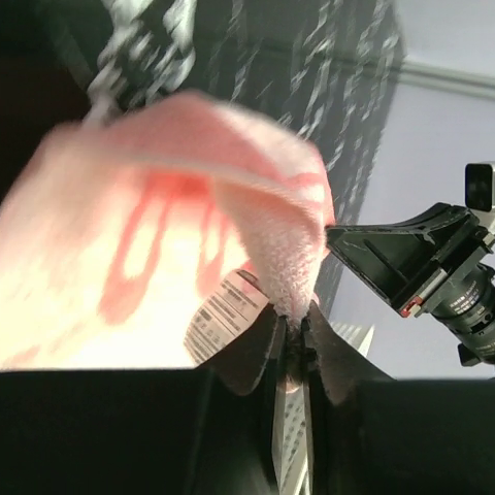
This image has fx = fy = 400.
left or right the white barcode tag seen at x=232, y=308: left
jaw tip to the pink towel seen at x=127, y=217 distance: 0.096m
